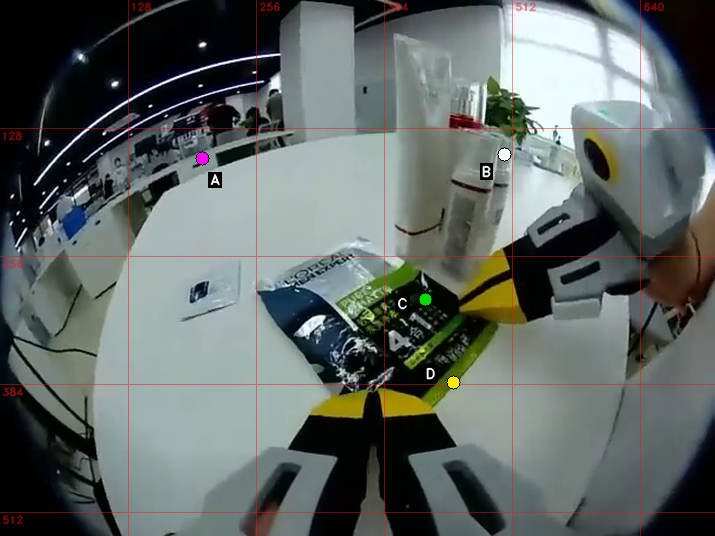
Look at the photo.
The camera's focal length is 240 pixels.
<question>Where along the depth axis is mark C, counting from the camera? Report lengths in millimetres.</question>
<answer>Approximately 170 mm.</answer>
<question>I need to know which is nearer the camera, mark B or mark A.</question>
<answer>Mark B.</answer>
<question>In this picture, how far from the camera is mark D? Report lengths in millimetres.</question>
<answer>Approximately 122 mm.</answer>
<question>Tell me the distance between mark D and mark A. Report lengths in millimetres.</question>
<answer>Approximately 2348 mm.</answer>
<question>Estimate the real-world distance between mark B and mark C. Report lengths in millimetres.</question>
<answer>Approximately 130 mm.</answer>
